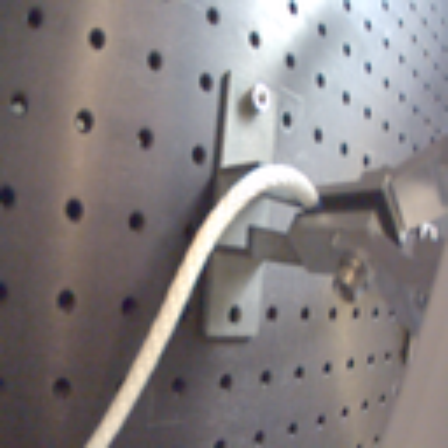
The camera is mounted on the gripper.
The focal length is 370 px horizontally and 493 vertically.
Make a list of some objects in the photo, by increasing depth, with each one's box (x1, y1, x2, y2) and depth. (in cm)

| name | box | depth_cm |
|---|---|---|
| gray metal bracket | [203, 74, 301, 340] | 16.2 |
| silver screw | [252, 84, 270, 112] | 16.2 |

